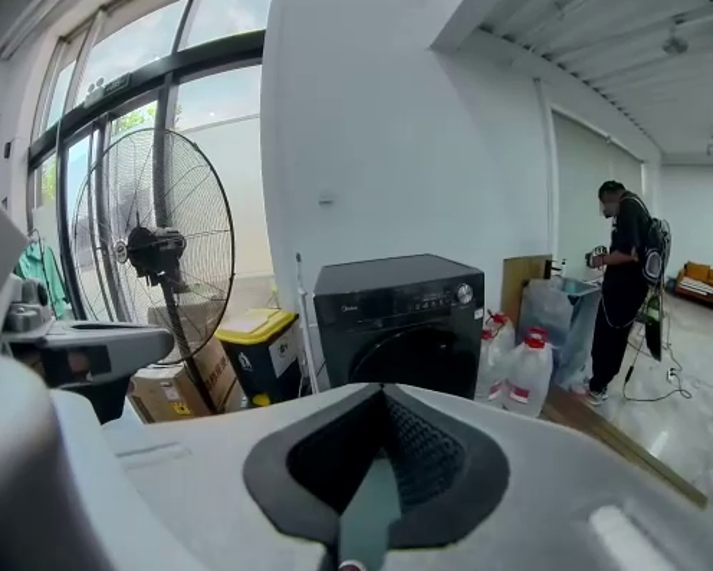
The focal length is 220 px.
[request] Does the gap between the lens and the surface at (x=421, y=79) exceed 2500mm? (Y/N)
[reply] N.
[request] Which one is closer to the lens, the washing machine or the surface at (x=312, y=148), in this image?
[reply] Going with the washing machine.
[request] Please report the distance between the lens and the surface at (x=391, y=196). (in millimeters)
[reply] Approximately 1274mm.
